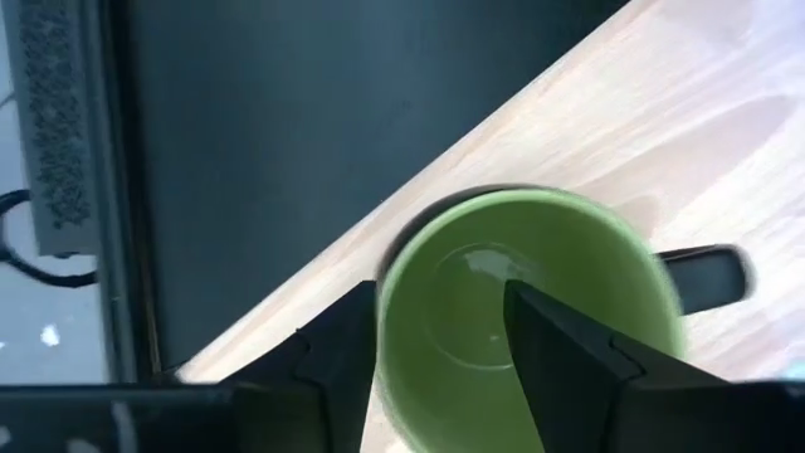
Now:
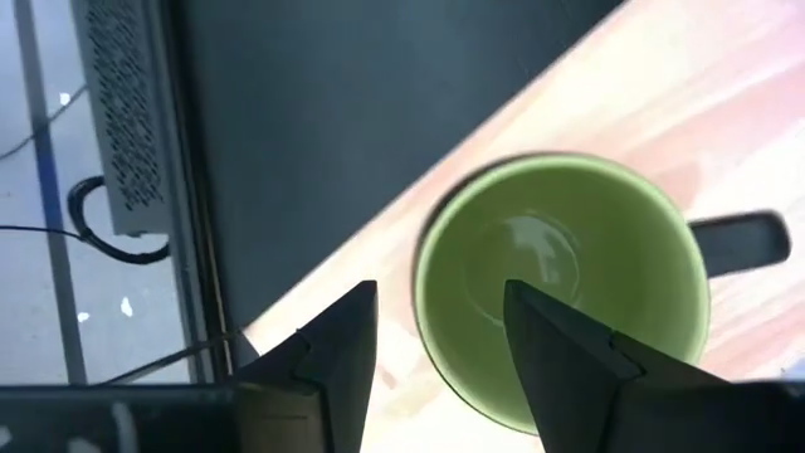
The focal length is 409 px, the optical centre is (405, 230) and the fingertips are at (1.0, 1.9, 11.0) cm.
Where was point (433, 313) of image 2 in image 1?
[391, 349]
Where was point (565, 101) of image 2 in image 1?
[525, 134]
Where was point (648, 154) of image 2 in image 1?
[607, 187]
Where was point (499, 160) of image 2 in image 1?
[461, 193]
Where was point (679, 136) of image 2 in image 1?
[638, 170]
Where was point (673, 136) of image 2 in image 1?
[632, 170]
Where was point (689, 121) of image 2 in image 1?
[647, 155]
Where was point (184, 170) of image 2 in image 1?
[118, 189]
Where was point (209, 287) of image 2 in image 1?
[141, 321]
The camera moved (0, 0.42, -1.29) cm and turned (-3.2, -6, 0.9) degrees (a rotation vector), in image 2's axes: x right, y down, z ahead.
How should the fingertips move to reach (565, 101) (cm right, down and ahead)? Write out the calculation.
In image 1: (525, 134)
Lens distortion: small
Corrected for the turn = (525, 134) rotated by (3.2, 6, -0.9) degrees = (574, 103)
Parallax in x = 574 - 565 = 9 px, too small to triangulate
Depth ~ 21.7 cm
Right of the camera = (x - centre x) * depth / focal length = (565 - 405) * 21.7 / 409 = 8.5 cm
Down from the camera = (y - centre y) * depth / focal length = (101 - 230) * 21.7 / 409 = -6.8 cm
From the fingertips = (right, down, depth) - fingertips = (8.5, -6.8, 21.7) - (1.0, 1.9, 11.0) = (7.5, -8.7, 10.7) cm
If I closed now, would that point be between the fingertips? no
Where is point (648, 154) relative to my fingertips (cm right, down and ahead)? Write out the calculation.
In image 1: (607, 187)
Lens distortion: small
Corrected for the turn = (607, 187) rotated by (3.2, 6, -0.9) degrees = (664, 157)
Parallax in x = 664 - 648 = 16 px
Pixels from centre = 664 - 405 = 259 px
Depth = (focal length * move right - pixels from centre * move ahead) / parallax = (409 * 0 - 259 * (-1.29)) / 16 = (0 - (-334.11)) / 16 = 334.11 / 16 = 20.9 cm
Right of the camera = (x - centre x) * depth / focal length = (648 - 405) * 20.9 / 409 = 12.4 cm
Down from the camera = (y - centre y) * depth / focal length = (154 - 230) * 20.9 / 409 = -3.9 cm
From the fingertips = (right, down, depth) - fingertips = (12.4, -3.9, 20.9) - (1.0, 1.9, 11.0) = (11.4, -5.8, 9.9) cm
If I closed now, would that point be between the fingertips? no
